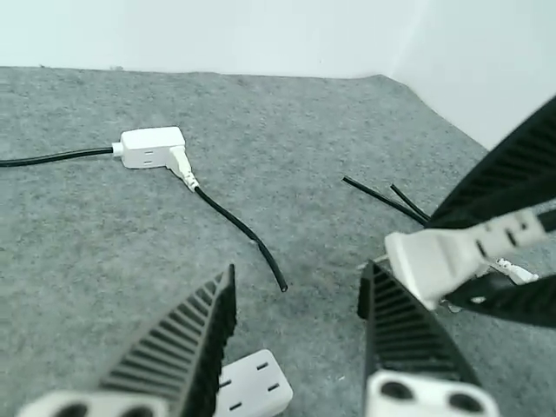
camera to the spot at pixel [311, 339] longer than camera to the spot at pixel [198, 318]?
yes
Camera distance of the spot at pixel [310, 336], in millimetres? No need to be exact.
I'd say 234 mm.
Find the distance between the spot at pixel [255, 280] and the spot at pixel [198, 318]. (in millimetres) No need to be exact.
Roughly 150 mm in a straight line.
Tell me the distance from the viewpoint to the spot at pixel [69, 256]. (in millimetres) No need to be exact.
Roughly 223 mm from the viewpoint.
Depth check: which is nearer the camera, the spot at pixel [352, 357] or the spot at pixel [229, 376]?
Pretty sure it's the spot at pixel [229, 376].
